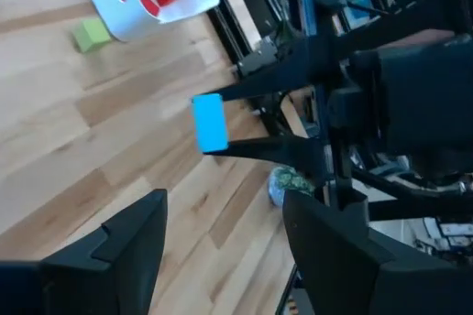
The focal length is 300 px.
Is the bar on the gripper's line, within 3 centimetres? Answer yes or no.

Yes.

how far forward along the gripper's axis is the bar relative to the finger tips
Report lengths in centimetres.

5.7 centimetres.

